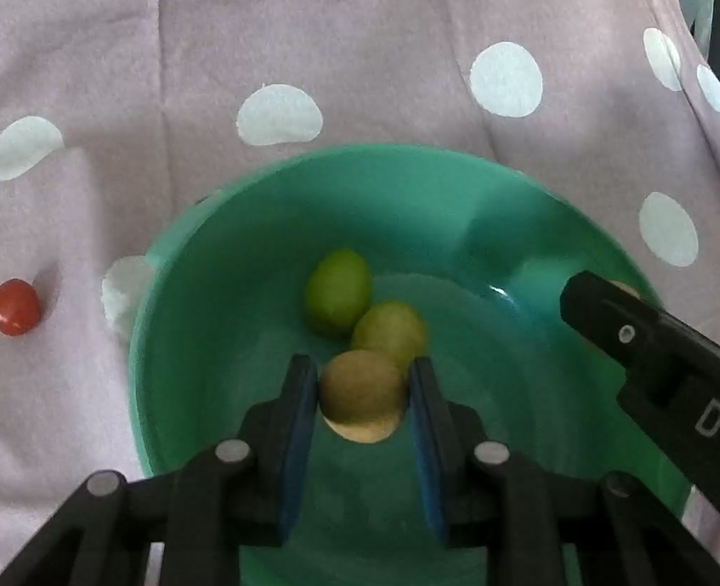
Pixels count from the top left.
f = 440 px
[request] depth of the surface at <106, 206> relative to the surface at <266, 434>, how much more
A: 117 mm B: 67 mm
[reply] A
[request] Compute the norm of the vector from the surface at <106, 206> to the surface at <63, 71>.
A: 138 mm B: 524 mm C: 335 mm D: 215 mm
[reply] A
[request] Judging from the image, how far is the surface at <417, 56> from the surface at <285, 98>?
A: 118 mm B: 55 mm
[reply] A
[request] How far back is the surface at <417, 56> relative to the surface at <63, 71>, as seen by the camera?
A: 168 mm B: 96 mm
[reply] B
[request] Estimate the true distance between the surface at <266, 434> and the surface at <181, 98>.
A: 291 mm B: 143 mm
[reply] A
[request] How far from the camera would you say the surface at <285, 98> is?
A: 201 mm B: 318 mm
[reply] B
